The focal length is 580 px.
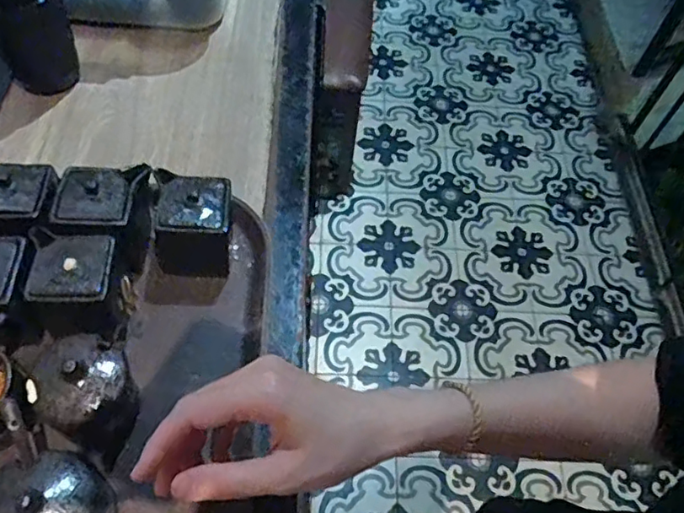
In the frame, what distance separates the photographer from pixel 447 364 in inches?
61.08

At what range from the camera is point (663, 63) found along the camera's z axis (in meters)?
2.067

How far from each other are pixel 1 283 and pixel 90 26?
0.361 m

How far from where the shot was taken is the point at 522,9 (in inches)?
93.00

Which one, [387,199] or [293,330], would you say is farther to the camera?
[387,199]

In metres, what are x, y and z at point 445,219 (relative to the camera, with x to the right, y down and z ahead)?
(0.325, -0.116, 1.816)

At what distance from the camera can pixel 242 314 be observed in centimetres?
48.0

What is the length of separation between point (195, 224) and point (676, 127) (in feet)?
7.312

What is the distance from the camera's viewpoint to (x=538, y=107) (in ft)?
6.954

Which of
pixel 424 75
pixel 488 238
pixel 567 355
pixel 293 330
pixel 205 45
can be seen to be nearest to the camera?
pixel 293 330

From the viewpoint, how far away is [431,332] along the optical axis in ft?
5.242

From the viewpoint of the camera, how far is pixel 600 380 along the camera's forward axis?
0.379 metres

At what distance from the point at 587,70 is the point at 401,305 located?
1272 millimetres

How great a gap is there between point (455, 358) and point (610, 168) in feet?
3.091

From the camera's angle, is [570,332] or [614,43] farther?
[614,43]

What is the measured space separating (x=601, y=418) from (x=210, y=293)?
0.312m

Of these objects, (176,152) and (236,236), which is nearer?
(236,236)

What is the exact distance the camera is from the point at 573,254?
70.30 inches

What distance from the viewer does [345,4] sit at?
158.8 centimetres

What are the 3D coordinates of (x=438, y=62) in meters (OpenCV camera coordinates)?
(0.365, -0.735, 2.179)

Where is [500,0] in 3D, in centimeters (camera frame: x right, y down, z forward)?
(65.7, -105.8, 238.4)

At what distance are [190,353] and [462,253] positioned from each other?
1.397 meters

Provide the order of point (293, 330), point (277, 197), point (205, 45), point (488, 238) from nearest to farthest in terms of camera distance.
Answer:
1. point (293, 330)
2. point (277, 197)
3. point (205, 45)
4. point (488, 238)
